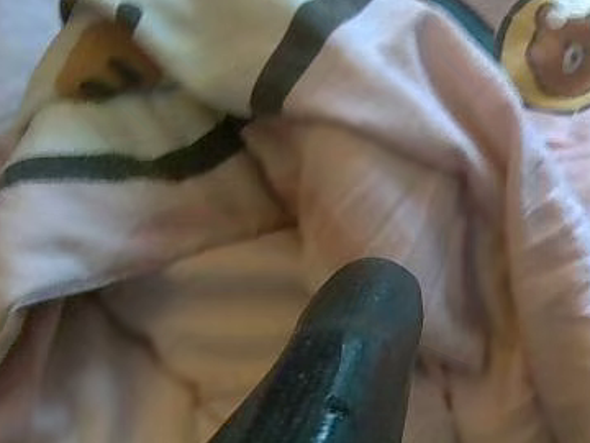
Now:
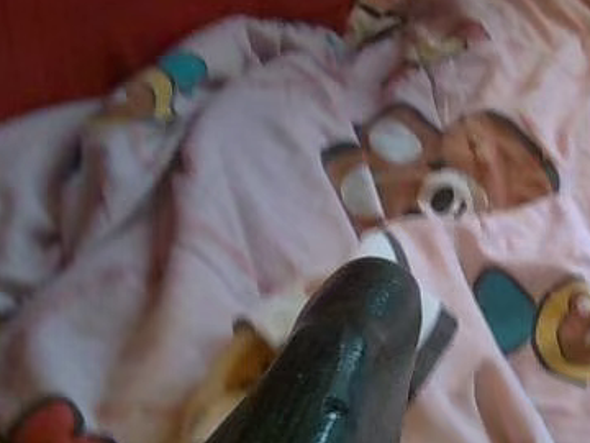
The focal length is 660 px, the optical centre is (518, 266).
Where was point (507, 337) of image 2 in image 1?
hidden
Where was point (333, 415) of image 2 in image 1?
on the gripper
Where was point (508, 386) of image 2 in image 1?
[465, 52]
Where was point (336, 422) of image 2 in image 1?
on the gripper
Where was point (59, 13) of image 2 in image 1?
out of view
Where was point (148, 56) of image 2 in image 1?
out of view
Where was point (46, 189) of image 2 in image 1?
out of view
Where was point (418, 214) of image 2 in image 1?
out of view
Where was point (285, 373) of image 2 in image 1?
on the gripper
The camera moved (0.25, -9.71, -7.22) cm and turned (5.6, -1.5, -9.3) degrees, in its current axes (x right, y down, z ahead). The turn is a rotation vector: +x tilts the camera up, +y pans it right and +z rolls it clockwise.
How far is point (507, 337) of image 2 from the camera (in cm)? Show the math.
Match in image 1: hidden, so can't triangulate
Depth by eye: about 35.9 cm
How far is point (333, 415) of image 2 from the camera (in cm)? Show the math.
Match in image 1: it moves with the camera, so can't triangulate
Depth by eye: about 6.3 cm
